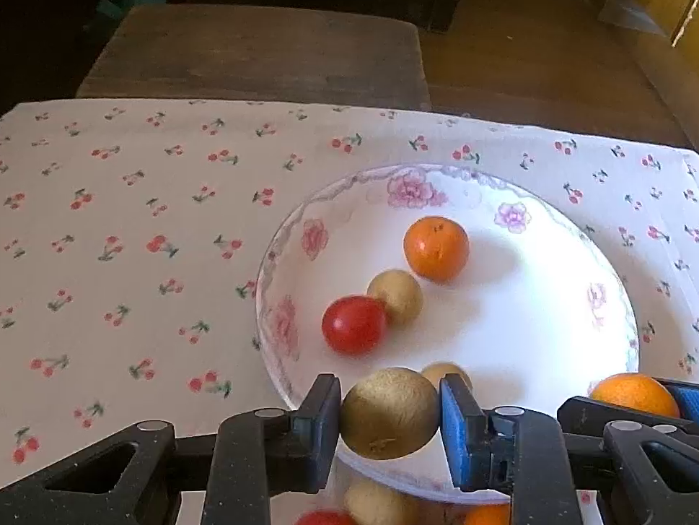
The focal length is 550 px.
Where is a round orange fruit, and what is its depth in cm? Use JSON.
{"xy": [434, 243], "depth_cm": 26.5}
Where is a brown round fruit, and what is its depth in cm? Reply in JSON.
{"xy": [390, 413], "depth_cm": 14.2}
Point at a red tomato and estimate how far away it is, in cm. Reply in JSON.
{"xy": [354, 322], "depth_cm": 23.3}
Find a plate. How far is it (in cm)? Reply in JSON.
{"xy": [534, 318], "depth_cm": 27.8}
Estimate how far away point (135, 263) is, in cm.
26.0
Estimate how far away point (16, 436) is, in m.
0.19
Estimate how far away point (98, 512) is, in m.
0.06
